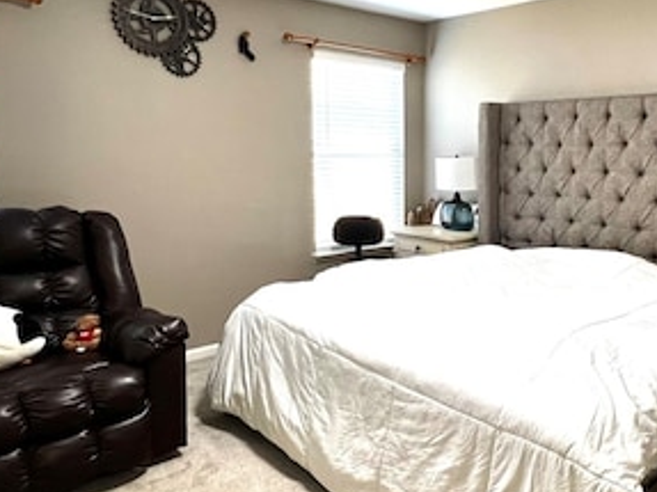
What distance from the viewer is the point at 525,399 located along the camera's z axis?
1.59 metres

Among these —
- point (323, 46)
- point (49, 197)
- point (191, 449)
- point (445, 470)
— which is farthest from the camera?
point (323, 46)

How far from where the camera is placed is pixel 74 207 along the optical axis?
343cm

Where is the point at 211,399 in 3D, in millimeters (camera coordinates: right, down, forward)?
(-519, 733, 3078)

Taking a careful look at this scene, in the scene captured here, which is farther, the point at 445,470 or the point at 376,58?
the point at 376,58

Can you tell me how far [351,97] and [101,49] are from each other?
5.31ft

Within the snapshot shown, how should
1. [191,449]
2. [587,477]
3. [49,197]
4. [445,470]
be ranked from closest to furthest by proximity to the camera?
[587,477] → [445,470] → [191,449] → [49,197]

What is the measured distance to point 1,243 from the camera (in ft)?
9.67

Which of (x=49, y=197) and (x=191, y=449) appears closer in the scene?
(x=191, y=449)

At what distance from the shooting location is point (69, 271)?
3070 millimetres

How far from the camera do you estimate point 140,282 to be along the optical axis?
365cm

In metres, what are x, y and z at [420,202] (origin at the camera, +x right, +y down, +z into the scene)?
(0.78, -0.36, 4.68)

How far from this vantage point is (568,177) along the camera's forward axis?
3371 millimetres

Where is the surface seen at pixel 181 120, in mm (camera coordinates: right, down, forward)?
(-803, -751, 3634)

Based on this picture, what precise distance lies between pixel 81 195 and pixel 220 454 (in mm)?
1590

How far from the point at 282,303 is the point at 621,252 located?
1.88m

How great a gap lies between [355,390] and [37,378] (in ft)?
4.00

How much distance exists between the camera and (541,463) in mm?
1492

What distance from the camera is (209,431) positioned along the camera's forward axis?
9.78 feet

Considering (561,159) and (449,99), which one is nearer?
(561,159)

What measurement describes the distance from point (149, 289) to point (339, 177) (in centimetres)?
146

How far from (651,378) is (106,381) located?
199 centimetres

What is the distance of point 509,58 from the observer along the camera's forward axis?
382 cm
